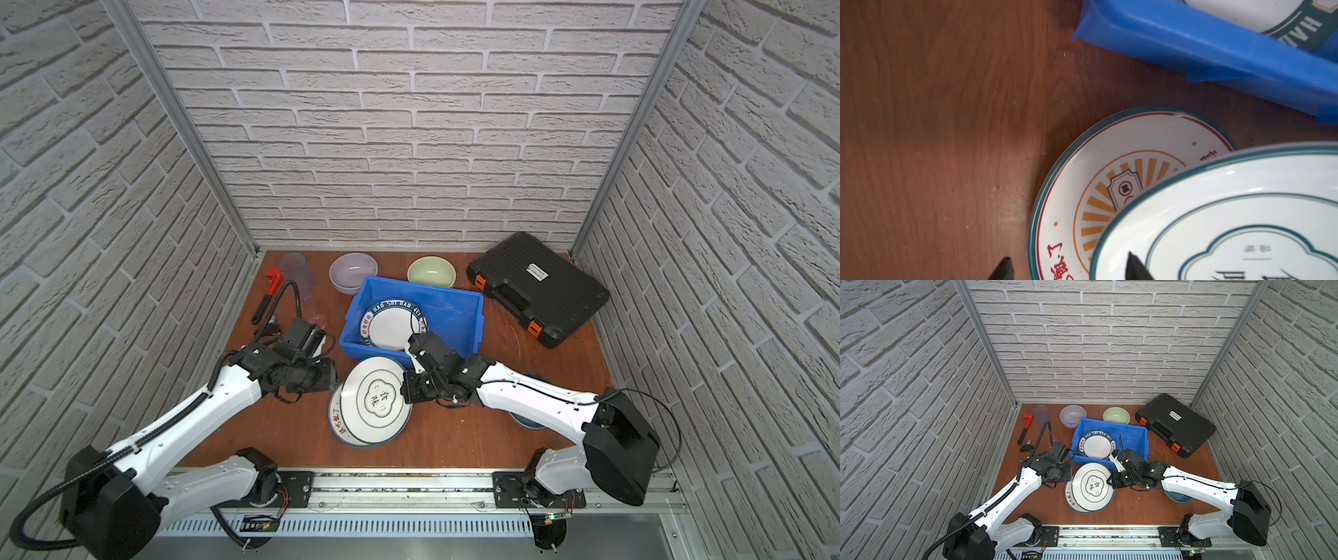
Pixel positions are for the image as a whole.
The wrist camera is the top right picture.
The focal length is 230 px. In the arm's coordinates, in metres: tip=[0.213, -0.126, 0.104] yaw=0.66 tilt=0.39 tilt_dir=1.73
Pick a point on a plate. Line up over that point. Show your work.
Plate: pixel (1263, 242)
Where the gripper would land: (1048, 196)
Gap right in the image ≈ 0.106 m
Gap up in the image ≈ -0.005 m
Image right, in the arm's axes = (cos(yaw), sin(yaw)) = (cos(0.66), sin(0.66)) = (0.790, 0.613)
Image up, in the arm's axes = (-sin(yaw), cos(yaw)) = (-0.613, 0.790)
Move = gap right × image right + gap up × image up = 0.106 × (0.790, 0.613) + (-0.005) × (-0.613, 0.790) = (0.087, 0.061) m
Goal = tip + move = (0.213, -0.126) + (0.087, 0.061) = (0.300, -0.065) m
Length of the move = √(0.087² + 0.061²) = 0.106 m
Already lined up (within 0.02 m)? 0.106 ≥ 0.02, so no
